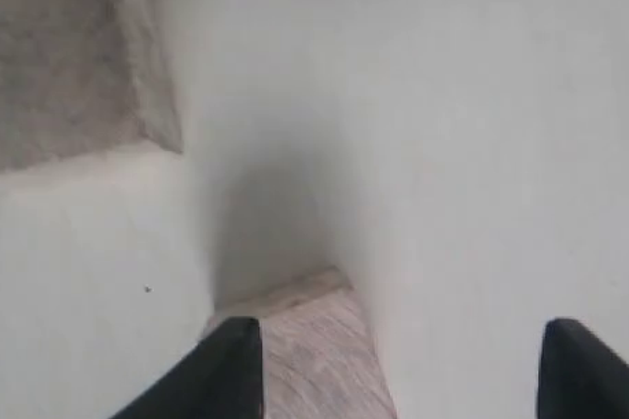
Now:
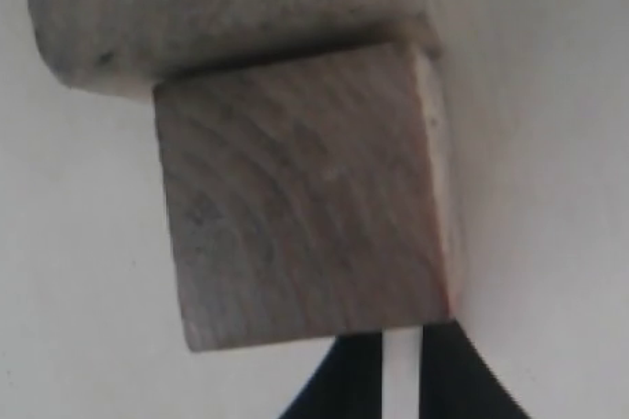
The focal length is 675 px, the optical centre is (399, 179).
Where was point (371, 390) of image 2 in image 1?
on the gripper
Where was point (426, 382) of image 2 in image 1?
on the gripper
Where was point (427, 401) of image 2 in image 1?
on the gripper
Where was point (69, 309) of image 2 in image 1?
out of view
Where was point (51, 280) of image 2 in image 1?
out of view
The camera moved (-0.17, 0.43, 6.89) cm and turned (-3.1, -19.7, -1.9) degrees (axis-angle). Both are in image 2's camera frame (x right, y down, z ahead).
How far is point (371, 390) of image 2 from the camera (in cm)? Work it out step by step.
Match in image 1: it moves with the camera, so can't triangulate
Estimated depth ≈ 9.2 cm
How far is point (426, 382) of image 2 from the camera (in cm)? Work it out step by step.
Match in image 1: it moves with the camera, so can't triangulate
Estimated depth ≈ 10.4 cm
